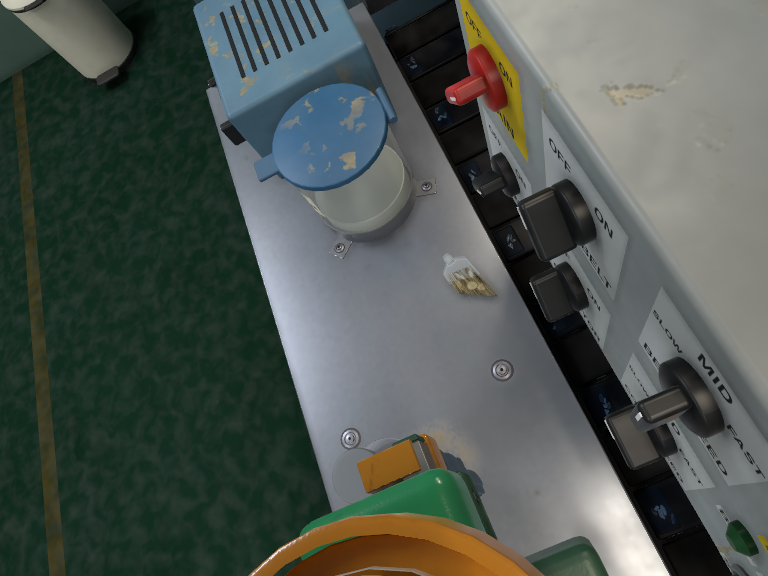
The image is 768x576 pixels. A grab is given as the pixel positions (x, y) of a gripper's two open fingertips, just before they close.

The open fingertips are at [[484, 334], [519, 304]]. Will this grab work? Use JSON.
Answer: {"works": false, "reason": "misses"}

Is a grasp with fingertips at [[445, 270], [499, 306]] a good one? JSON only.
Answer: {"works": false, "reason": "slips"}

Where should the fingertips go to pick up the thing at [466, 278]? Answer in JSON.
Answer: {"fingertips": [[455, 304], [487, 266]]}

